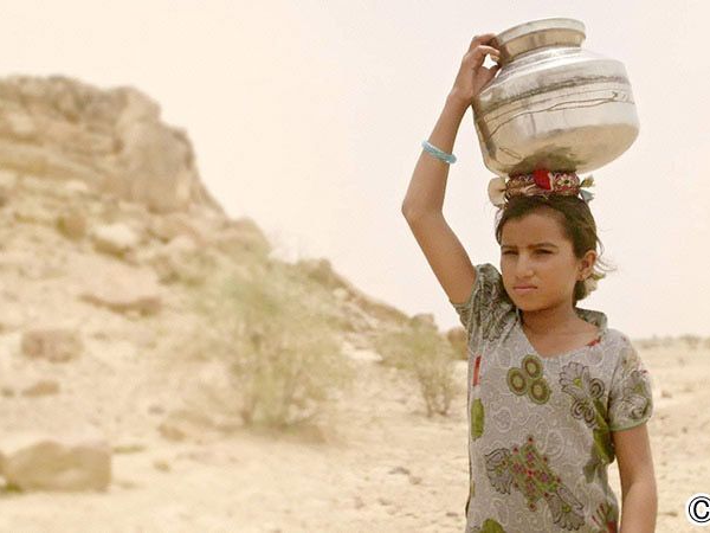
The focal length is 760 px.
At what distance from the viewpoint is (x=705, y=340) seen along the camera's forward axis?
924 inches

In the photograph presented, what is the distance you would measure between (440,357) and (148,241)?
39.1 feet

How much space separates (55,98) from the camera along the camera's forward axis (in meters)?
29.7

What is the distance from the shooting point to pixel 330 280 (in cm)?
1748

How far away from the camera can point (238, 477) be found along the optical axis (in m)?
6.27

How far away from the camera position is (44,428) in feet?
25.6

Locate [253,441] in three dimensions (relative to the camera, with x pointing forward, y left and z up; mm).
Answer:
(7335, 965, -1672)

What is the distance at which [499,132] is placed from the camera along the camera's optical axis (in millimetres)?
1570

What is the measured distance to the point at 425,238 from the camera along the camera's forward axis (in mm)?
1739

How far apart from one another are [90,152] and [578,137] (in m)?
26.5

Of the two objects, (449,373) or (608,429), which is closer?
(608,429)

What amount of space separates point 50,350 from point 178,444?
3840 millimetres

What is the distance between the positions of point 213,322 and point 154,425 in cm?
123

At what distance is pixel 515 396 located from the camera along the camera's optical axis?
1648mm

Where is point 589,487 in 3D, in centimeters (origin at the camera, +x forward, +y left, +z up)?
(158, -49, -47)

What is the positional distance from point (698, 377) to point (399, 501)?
853cm

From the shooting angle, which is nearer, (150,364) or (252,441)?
(252,441)

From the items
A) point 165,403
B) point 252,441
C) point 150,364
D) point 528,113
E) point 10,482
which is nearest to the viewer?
point 528,113

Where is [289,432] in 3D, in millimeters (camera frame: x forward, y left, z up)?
(7706, 659, -1677)

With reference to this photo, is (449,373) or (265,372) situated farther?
(449,373)

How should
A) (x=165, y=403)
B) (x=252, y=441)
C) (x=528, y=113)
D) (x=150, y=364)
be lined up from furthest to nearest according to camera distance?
(x=150, y=364) > (x=165, y=403) > (x=252, y=441) > (x=528, y=113)

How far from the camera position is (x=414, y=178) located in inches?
68.7

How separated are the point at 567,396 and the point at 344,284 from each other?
633 inches
